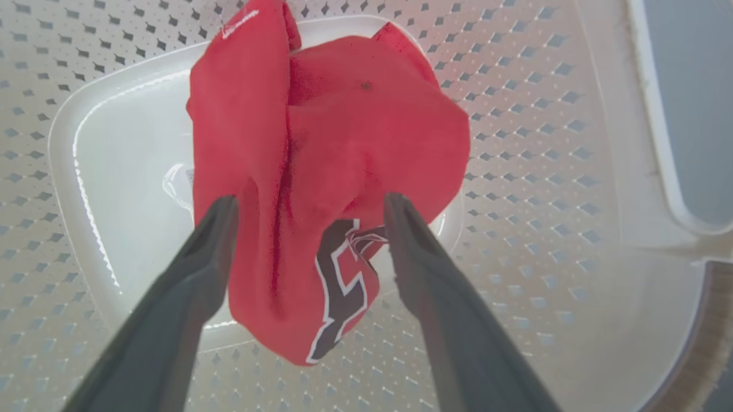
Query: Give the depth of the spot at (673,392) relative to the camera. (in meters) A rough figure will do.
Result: 0.14
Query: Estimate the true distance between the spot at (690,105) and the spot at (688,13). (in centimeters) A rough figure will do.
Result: 3
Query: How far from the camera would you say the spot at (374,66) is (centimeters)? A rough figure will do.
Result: 16
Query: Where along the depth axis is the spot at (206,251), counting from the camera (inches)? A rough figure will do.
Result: 3
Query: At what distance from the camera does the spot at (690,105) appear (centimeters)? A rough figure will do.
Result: 14
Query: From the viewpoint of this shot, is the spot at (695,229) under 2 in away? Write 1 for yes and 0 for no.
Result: 0
